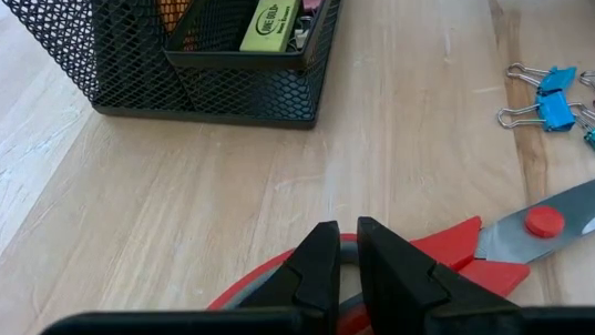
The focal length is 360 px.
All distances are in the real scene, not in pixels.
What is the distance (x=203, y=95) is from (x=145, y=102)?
30 millimetres

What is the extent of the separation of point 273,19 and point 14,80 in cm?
14.4

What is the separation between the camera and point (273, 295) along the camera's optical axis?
0.205 feet

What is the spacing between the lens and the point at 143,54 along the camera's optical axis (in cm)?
15.3

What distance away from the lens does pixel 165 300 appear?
4.89 inches

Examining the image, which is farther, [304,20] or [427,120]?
[304,20]

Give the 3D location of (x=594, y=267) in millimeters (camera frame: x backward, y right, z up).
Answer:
(-109, 95, -32)

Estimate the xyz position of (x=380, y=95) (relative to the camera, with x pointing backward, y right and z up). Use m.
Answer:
(-0.160, 0.037, 0.032)

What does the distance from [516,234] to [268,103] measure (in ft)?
0.341

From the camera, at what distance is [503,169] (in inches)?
5.23

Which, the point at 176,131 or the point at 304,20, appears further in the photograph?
the point at 304,20

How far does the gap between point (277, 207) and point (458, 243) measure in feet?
0.212

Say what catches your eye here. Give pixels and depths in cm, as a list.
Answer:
- yellow-green eraser [270,21]: 18.9 cm

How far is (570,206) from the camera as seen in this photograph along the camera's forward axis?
114mm

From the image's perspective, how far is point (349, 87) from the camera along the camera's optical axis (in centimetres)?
16.5

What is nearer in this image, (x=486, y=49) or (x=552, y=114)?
(x=552, y=114)

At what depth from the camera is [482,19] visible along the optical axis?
0.178 metres

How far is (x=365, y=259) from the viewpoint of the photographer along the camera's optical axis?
9.4 centimetres
